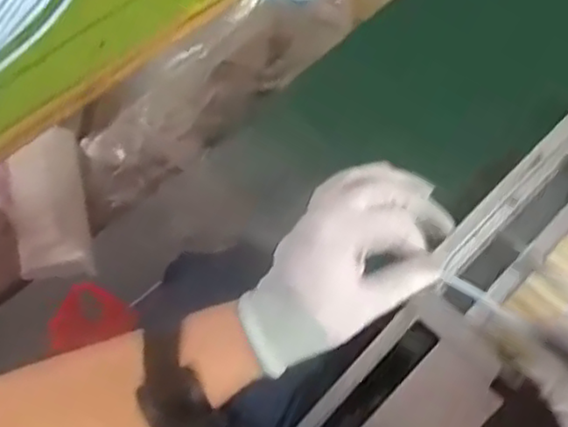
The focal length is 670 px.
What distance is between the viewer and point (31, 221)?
802mm

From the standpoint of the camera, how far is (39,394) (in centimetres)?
40.6

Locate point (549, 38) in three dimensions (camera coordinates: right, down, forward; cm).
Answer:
(26.2, -17.2, 65.1)

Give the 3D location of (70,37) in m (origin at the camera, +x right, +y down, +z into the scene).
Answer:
(-0.156, -0.128, 0.518)

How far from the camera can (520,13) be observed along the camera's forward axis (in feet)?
2.163

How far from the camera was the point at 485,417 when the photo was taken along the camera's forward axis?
15.96 inches

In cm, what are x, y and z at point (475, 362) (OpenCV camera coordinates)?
(12.3, 9.6, 41.4)

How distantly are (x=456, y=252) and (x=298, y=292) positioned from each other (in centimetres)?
12.7

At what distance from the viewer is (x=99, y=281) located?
0.872m

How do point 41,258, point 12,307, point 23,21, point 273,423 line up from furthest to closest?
point 12,307, point 41,258, point 23,21, point 273,423

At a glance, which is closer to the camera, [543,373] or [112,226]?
[543,373]

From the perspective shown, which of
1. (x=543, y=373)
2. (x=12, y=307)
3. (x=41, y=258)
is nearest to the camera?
(x=543, y=373)

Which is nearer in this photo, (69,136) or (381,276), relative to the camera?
(381,276)

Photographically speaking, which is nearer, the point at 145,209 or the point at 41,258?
the point at 41,258

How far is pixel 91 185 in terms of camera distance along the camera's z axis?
33.18 inches

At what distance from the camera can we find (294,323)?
384mm

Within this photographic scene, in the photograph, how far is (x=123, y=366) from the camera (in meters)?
0.422

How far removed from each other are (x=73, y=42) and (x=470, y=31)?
1.254ft

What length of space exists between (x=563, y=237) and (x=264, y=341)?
0.221m

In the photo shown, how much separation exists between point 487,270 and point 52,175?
55.9 centimetres

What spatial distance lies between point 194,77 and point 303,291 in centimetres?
54.7

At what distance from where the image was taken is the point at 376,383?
0.435m

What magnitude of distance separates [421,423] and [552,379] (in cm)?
9.8
